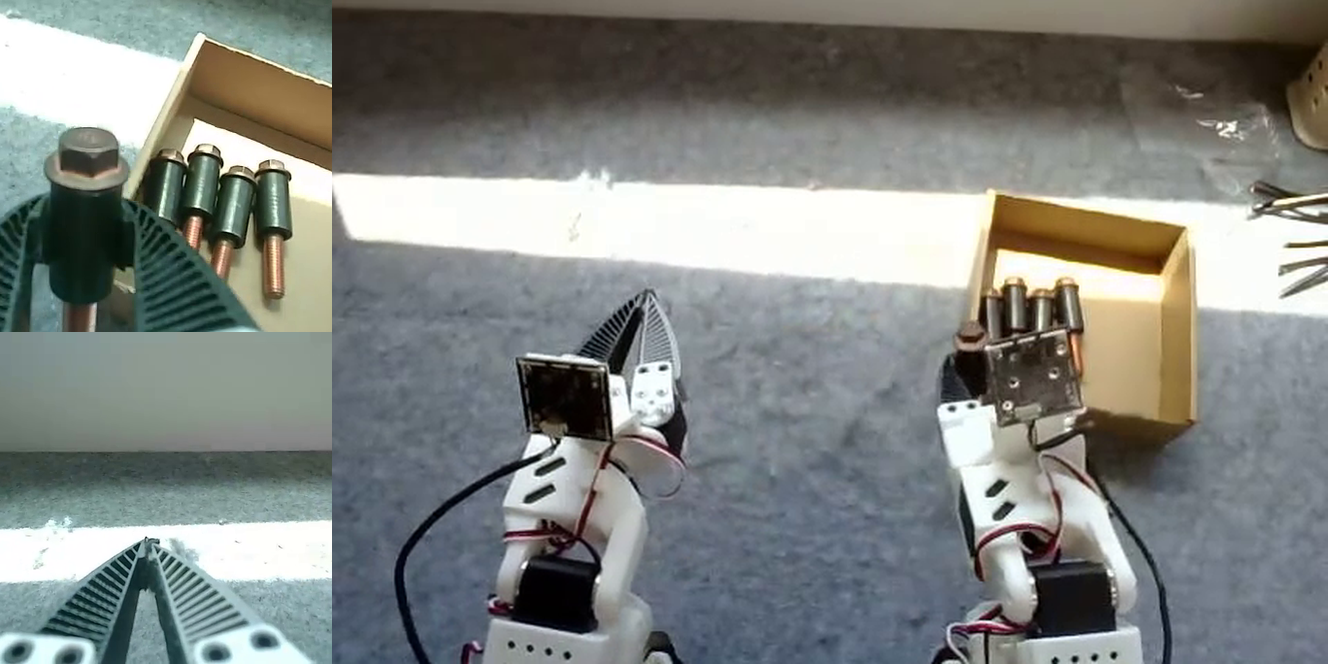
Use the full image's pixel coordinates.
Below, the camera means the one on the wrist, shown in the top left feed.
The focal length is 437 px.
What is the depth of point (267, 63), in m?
0.253
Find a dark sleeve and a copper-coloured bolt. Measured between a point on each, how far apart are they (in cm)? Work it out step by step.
Dark sleeve: pixel (81, 249), depth: about 11.1 cm
Copper-coloured bolt: pixel (86, 154), depth: about 10.3 cm
Difference in the image plane: about 2.5 cm
Depth difference = 11.1 - 10.3 = 0.8 cm
Total distance = sqrt(difference in the image plane^2 + depth difference^2) = sqrt(2.5^2 + 0.8^2) = 2.6 cm
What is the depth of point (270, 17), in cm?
36.7
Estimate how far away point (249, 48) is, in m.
0.338
